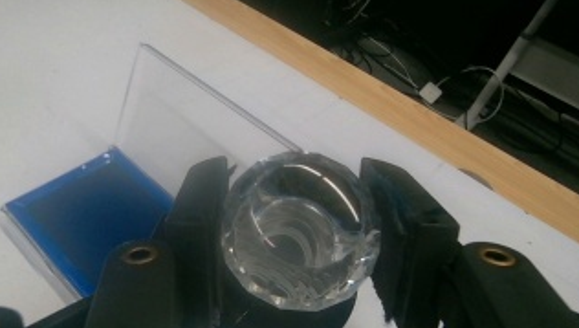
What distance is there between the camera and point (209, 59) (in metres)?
0.429

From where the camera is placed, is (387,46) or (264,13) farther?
(387,46)

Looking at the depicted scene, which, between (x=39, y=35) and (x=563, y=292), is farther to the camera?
(x=39, y=35)

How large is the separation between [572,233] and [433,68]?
159.2cm

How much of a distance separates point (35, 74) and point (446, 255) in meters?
0.400

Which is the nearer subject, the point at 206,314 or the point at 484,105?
the point at 206,314

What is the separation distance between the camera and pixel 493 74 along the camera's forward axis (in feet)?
5.122

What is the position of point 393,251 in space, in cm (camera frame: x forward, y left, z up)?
(8.3, -2.1, -1.8)

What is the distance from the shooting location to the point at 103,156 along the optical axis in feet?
0.938

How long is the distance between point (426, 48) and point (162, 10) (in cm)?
159.2

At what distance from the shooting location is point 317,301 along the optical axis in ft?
0.271

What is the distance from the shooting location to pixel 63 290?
0.227 metres

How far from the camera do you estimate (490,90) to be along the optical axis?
1.556 m

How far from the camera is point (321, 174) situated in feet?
0.300

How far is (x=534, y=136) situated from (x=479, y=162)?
1606mm

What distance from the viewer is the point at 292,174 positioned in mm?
92

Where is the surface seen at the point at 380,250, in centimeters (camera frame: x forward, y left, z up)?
(8.8, -2.0, -1.9)

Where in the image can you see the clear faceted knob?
(295,233)
